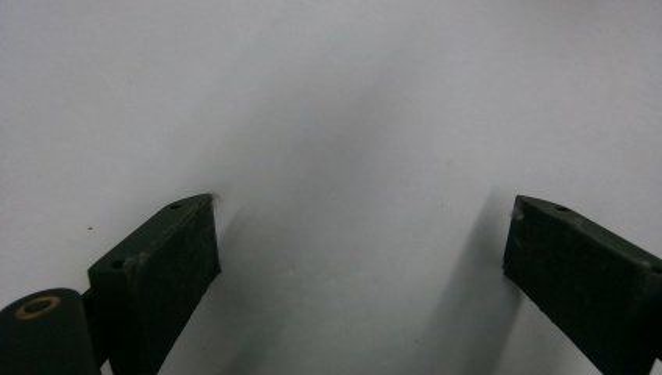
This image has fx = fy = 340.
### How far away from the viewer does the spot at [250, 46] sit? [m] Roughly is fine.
The depth is 0.12 m.

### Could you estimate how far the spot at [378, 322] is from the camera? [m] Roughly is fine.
Somewhere near 0.10 m.

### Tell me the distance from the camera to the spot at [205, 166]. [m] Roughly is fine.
The depth is 0.11 m.

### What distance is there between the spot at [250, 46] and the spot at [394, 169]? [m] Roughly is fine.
It's about 0.07 m.

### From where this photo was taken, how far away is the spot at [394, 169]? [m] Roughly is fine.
Around 0.11 m.

